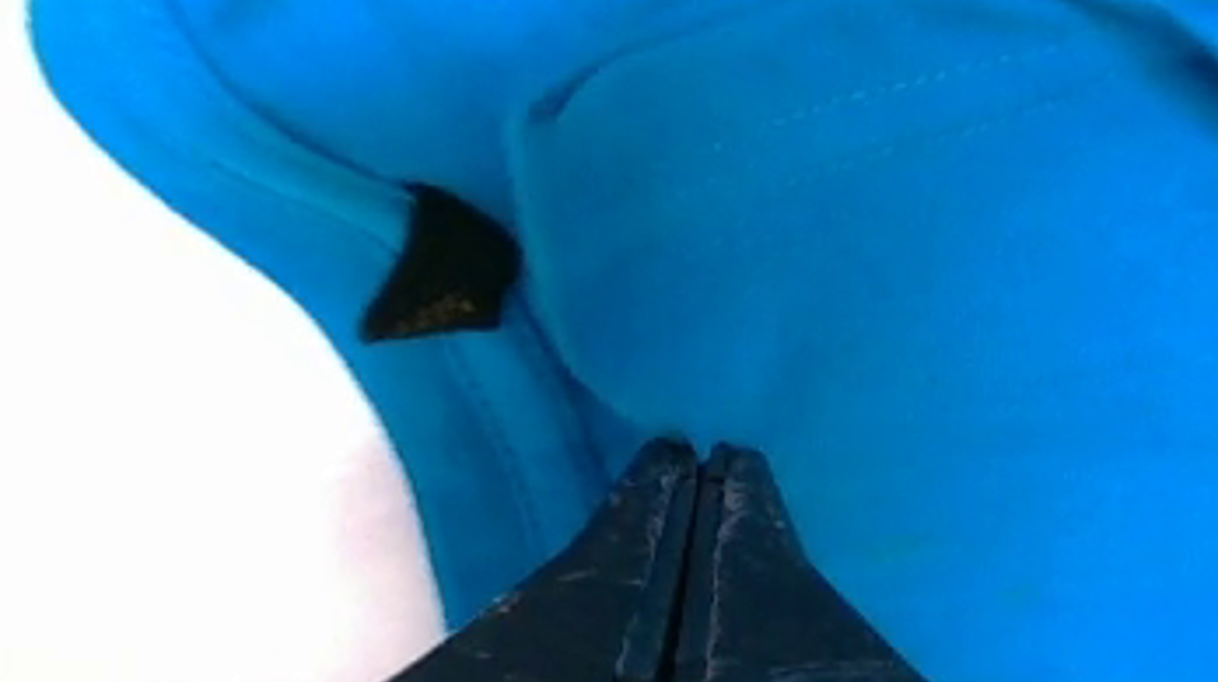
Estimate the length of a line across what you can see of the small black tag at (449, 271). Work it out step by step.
Physical span ≈ 1.6 cm
Edges: (426, 332), (473, 208)
Span in pixels = √((473 − 426)² + (332 − 208)²) = 133 px
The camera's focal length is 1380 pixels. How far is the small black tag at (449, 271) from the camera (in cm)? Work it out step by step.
Depth = focal length × physical span / span in pixels = 1380 × 1.6 / 133 = 16.6 cm
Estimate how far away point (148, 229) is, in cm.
15.8
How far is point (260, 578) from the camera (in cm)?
17.1
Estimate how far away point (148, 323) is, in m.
0.161
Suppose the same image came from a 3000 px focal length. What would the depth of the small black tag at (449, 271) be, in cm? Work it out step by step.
Depth = focal length × physical span / span in pixels = 3000 × 1.6 / 133 = 36.1 cm
